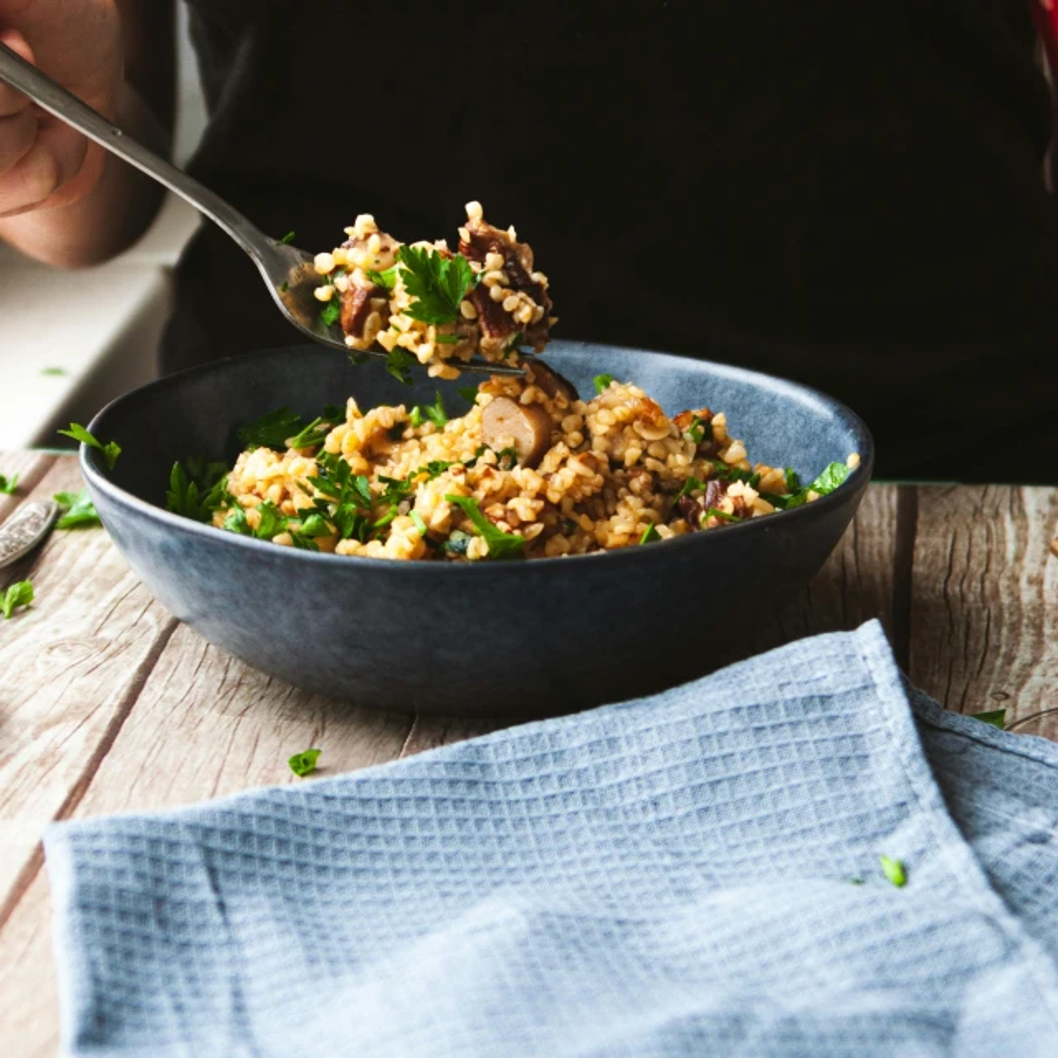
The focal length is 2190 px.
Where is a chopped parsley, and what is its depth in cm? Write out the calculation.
Position in the image: (490, 531)
Endpoints: (445, 496), (523, 557)
Size in the image = √((523 - 445)² + (557 - 496)²) = 99 px
Physical size ≈ 2.5 cm
Depth = focal length × physical size / size in the image = 2190 × 2.5 / 99 = 55.3 cm
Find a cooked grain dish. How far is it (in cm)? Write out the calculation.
Position in the image: (486, 447)
Endpoints: (179, 467), (843, 471)
Size in the image = √((843 - 179)² + (471 - 467)²) = 664 px
Physical size ≈ 18.1 cm
Depth = focal length × physical size / size in the image = 2190 × 18.1 / 664 = 59.7 cm
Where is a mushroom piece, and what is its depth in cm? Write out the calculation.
Position in the image: (516, 428)
Endpoints: (485, 409), (548, 447)
Size in the image = √((548 - 485)² + (447 - 409)²) = 74 px
Physical size ≈ 2.0 cm
Depth = focal length × physical size / size in the image = 2190 × 2.0 / 74 = 59.2 cm
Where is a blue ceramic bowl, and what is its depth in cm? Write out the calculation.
Position in the image: (485, 600)
Endpoints: (114, 541), (822, 554)
Size in the image = √((822 - 114)² + (554 - 541)²) = 708 px
Physical size ≈ 17.8 cm
Depth = focal length × physical size / size in the image = 2190 × 17.8 / 708 = 55.1 cm
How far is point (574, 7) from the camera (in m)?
0.75
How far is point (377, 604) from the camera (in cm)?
53.1
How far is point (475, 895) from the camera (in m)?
0.49
